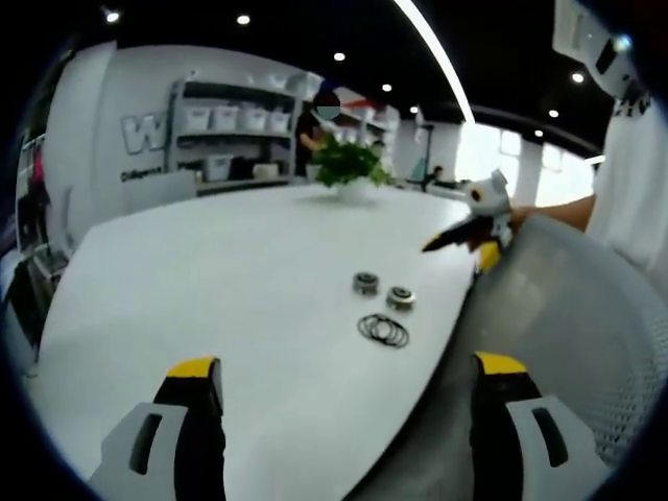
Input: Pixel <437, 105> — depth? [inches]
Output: 150 in.
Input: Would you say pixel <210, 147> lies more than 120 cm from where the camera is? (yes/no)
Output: Yes
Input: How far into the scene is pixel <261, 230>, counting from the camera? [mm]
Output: About 562 mm from the camera.
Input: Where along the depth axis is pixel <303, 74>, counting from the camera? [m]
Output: It's 2.09 m away.
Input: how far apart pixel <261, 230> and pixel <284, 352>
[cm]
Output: ~41 cm
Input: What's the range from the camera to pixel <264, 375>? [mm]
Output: It's roughly 186 mm from the lens.
